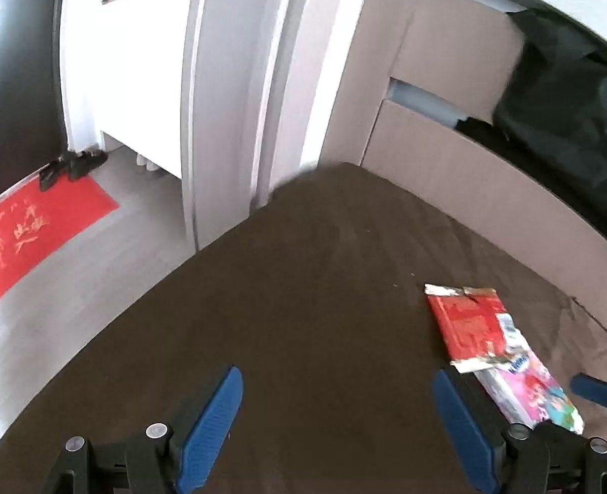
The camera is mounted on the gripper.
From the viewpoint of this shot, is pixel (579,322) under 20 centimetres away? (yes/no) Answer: no
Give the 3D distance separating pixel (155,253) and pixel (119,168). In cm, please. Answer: About 58.8 centimetres apart.
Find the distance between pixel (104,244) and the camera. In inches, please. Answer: 33.5 inches from the camera.
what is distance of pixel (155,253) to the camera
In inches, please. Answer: 34.0 inches.
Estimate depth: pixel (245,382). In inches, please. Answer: It's 6.2 inches away.
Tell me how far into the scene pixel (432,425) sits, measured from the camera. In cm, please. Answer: Depth: 14.9 centimetres.
